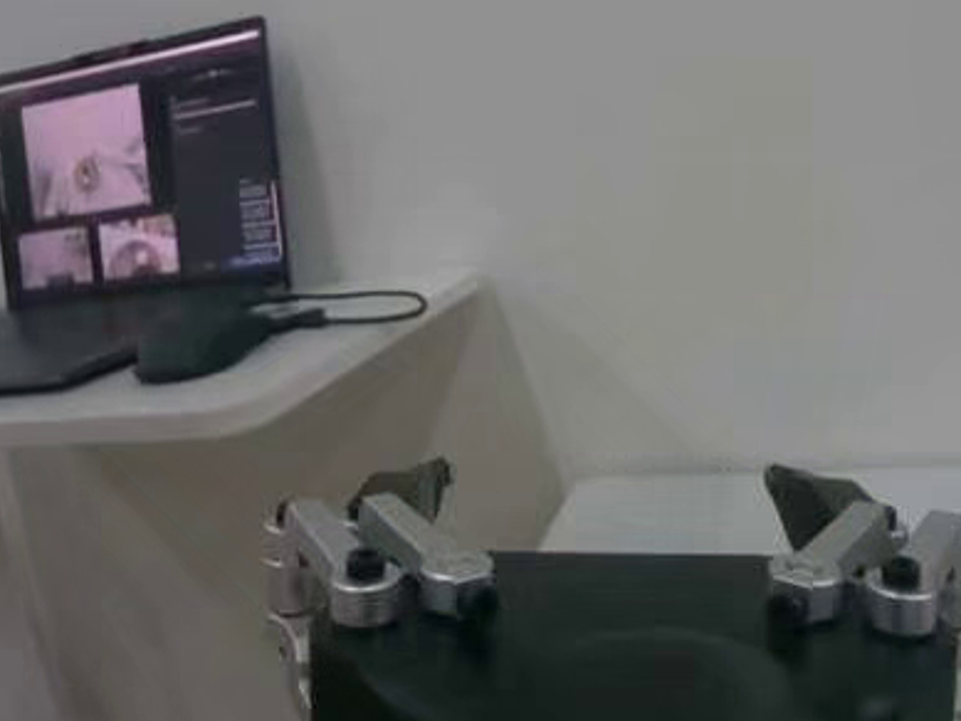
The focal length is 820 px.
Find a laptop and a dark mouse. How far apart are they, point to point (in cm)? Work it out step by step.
Laptop: pixel (134, 151), depth ≈ 80.5 cm
Dark mouse: pixel (198, 339), depth ≈ 52.2 cm
Gap across the image ≈ 25.8 cm
Depth gap = 80.5 − 52.2 = 28.3 cm
Total distance = √(gap across the image² + depth gap²) = √(25.8² + 28.3²) = 38.3 cm
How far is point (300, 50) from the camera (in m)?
0.775
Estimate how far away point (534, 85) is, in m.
0.714
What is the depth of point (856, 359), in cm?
67.3
